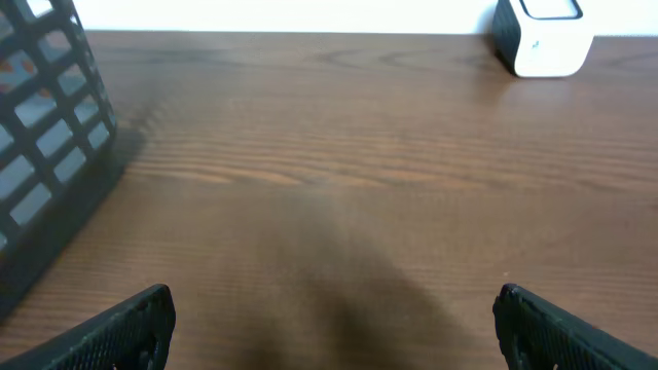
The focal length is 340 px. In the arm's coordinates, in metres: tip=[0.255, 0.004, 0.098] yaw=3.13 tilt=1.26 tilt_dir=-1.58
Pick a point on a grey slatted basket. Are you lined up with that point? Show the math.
Grey slatted basket: at (58, 122)
Where the gripper would land if lowered vertically: below the image
Gap right in the image ≈ -0.177 m
Gap up in the image ≈ 0.135 m
Image right, in the arm's axes = (cos(yaw), sin(yaw)) = (cos(3.13), sin(3.13)) = (-1.000, 0.012)
Image up, in the arm's axes = (-sin(yaw), cos(yaw)) = (-0.012, -1.000)
Move = gap right × image right + gap up × image up = -0.177 × (-1.000, 0.012) + 0.135 × (-0.012, -1.000) = (0.175, -0.137) m
New position = tip + move = (0.255, 0.004) + (0.175, -0.137) = (0.430, -0.133) m
Distance to move = √(0.175² + (-0.137)²) = 0.222 m
Lined up (within 0.02 m)? 0.222 ≥ 0.02, so no
